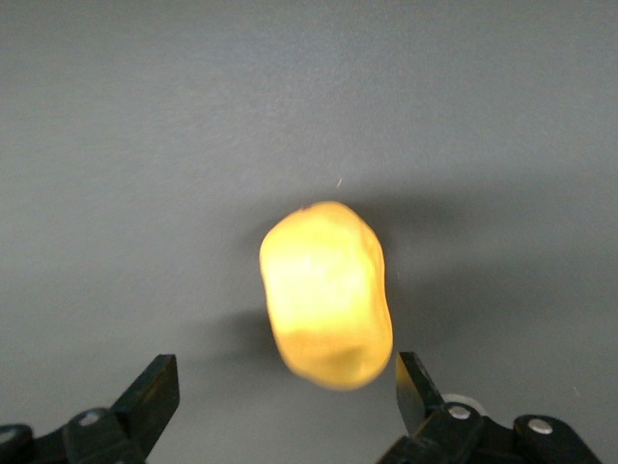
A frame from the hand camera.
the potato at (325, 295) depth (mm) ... 157
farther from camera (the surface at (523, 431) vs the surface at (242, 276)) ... surface at (242, 276)
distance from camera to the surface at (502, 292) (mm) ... 199
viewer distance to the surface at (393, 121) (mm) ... 186
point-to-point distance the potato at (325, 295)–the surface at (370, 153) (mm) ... 78
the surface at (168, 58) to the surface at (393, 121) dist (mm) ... 116
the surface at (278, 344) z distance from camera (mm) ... 170
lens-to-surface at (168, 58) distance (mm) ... 185
